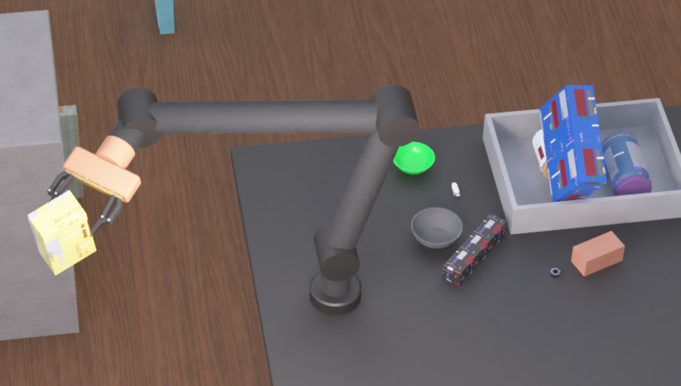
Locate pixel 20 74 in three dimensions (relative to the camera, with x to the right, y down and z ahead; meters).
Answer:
(-0.783, -0.290, 5.561)

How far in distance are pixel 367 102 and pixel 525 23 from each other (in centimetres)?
245.6

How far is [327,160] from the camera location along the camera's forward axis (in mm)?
5044

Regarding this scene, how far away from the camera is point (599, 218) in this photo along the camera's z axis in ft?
16.094

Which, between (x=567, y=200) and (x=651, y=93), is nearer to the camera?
(x=567, y=200)

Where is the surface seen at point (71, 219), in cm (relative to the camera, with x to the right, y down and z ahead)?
(-51.8, 5.0, 438.1)

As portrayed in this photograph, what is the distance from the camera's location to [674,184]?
16.415ft

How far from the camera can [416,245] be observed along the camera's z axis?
15.967ft

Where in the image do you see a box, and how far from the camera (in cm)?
(62, 232), 439.1 cm

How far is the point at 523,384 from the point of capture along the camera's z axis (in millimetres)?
4601

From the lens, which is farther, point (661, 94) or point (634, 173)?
point (661, 94)

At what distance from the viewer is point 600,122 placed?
511.2 cm

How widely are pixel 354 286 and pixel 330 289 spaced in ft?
0.199

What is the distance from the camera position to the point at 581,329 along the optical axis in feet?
15.452

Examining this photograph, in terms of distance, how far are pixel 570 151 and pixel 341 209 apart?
0.562 m

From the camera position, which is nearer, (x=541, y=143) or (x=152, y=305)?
(x=541, y=143)

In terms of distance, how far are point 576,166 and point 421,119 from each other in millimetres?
1724

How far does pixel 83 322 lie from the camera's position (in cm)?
591.6
